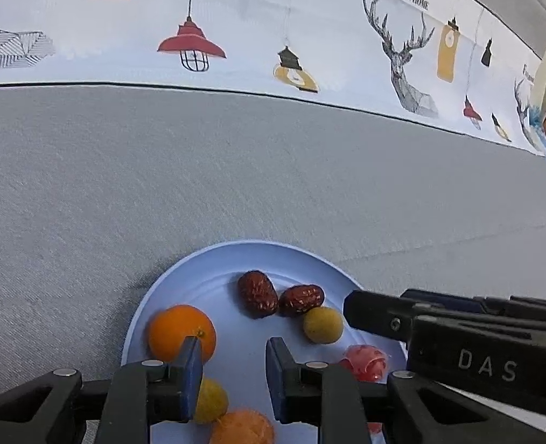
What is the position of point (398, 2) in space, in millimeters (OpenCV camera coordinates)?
(216, -367, 575)

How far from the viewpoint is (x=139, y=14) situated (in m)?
0.380

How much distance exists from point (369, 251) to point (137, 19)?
0.341 meters

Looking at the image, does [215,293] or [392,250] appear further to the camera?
[392,250]

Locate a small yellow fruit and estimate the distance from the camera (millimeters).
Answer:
[323,324], 263 millimeters

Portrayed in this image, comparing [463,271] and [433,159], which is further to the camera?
[433,159]

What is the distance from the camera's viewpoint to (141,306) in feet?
0.676

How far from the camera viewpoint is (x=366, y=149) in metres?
0.469

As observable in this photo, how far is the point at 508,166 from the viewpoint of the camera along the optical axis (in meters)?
0.732

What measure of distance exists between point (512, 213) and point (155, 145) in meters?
0.581

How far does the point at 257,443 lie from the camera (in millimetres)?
182

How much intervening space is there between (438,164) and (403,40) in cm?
23.6

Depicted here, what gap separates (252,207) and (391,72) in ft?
1.402

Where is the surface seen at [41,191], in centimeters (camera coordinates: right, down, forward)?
(-16.1, -2.4, 24.7)

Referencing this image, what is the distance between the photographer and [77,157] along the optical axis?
10.92 inches

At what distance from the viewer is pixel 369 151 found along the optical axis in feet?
1.537

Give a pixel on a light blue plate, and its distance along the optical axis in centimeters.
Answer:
[301, 260], 28.5 centimeters

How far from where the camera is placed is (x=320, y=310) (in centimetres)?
26.9

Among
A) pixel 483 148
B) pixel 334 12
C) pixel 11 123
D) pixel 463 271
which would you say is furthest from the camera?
pixel 483 148
